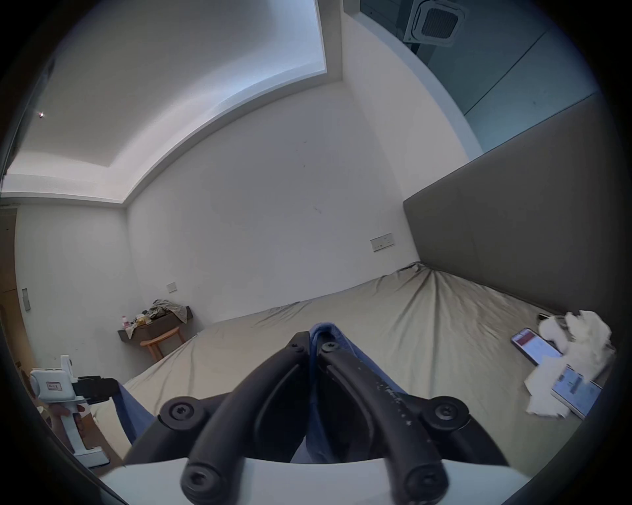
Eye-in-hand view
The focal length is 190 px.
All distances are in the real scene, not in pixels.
- How far is pixel <177, 212> away from pixel <200, 199>? Reply in plain English.
- distance from pixel <177, 212> to pixel <200, 199> is roughly 0.37 m
- Estimate the distance between the camera and pixel <310, 318>. Reply in plain English.
- Pixel <310, 318> is at a depth of 1.07 m.
- In this photo, does pixel <316, 246> lie less than 1 m from the point the shot was taken from?
- no
- What's the camera depth reading for pixel <360, 255>? Reply in plain English.
- The depth of pixel <360, 255> is 1.42 m.
- Which is at a greater distance from the camera, pixel <177, 212> or pixel <403, 173>? Reply in plain English.
- When pixel <177, 212> and pixel <403, 173> are compared by camera distance, the farther is pixel <177, 212>.
- depth of pixel <200, 199>
Reply in plain English.
- Pixel <200, 199> appears at a camera distance of 1.56 m.
- please estimate depth for pixel <309, 92>
Reply in plain English.
- From the viewpoint of this photo, pixel <309, 92> is 1.37 m away.
